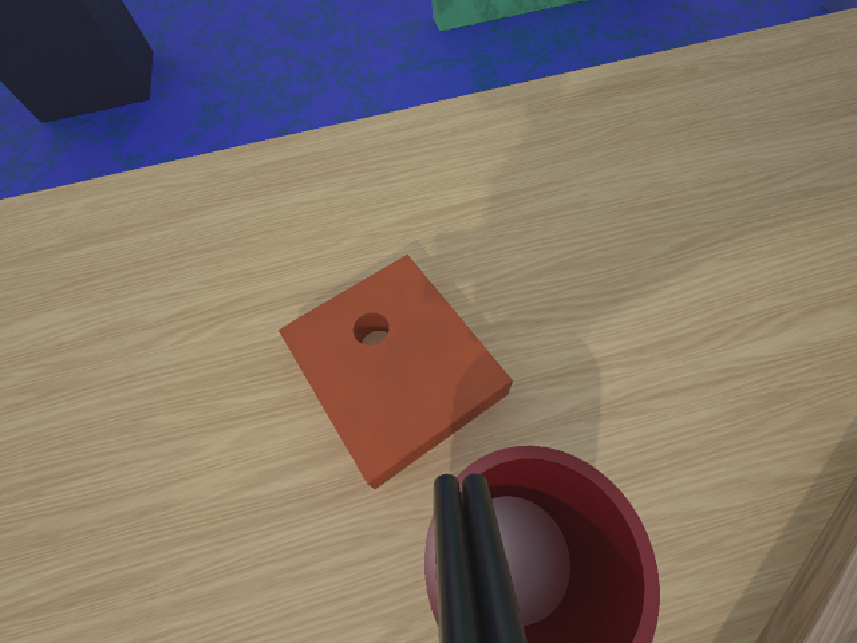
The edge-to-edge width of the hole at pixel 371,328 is 1.9 cm.
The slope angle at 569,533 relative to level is 82 deg.
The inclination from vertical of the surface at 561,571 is 89 deg.
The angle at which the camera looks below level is 62 deg.
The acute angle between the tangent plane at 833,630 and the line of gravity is 90 deg.
